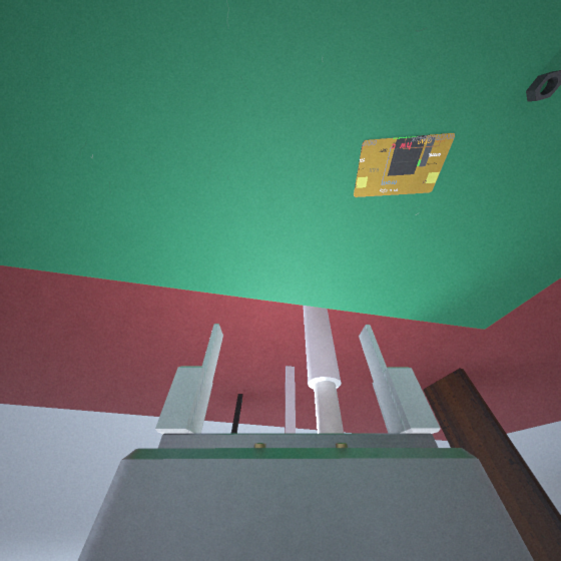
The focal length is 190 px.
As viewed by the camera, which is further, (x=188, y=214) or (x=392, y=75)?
(x=188, y=214)

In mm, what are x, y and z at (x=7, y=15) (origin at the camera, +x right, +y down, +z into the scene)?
(-208, -202, 148)

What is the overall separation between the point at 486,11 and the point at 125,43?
0.891 feet

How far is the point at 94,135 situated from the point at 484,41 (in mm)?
348

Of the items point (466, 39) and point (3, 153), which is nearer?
point (466, 39)

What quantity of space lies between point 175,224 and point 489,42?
0.34m

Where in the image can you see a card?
[401, 164]

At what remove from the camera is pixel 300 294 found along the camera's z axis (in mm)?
335

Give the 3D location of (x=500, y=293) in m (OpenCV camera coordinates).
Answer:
(0.359, 0.020, 0.317)

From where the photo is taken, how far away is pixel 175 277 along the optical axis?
1.052 ft

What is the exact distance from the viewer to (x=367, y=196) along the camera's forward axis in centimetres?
22.5

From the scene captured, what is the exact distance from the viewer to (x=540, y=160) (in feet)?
0.64

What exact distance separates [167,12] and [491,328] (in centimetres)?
224.1

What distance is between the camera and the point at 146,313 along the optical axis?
1519 mm

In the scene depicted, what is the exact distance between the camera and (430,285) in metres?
0.31

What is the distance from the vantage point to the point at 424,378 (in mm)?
2102

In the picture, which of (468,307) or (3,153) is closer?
(3,153)

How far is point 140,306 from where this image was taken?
1.47m

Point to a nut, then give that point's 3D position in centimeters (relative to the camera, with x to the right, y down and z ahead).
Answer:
(549, 88), at (22.2, -15.8, 16.0)
